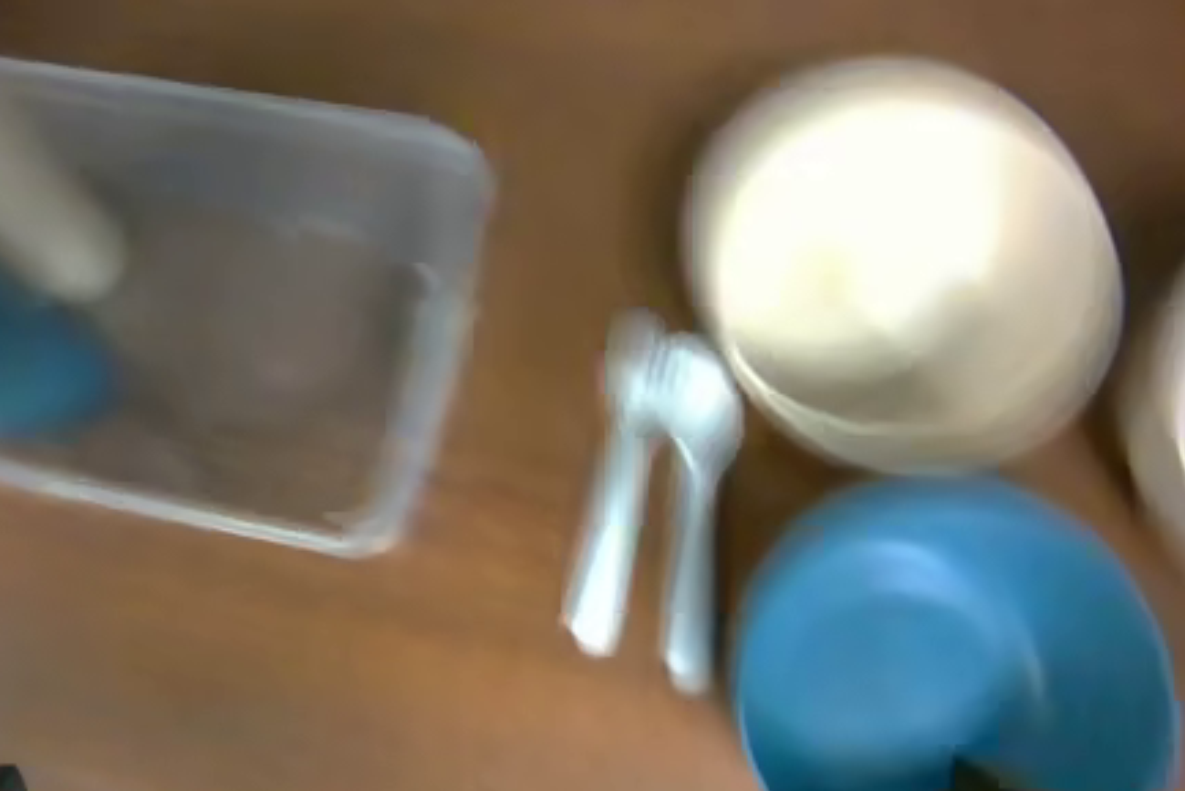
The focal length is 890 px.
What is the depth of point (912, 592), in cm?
41.7
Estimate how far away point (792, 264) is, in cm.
44.9
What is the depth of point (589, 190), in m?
0.474
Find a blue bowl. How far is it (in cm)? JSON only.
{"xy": [956, 671], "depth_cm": 40.8}
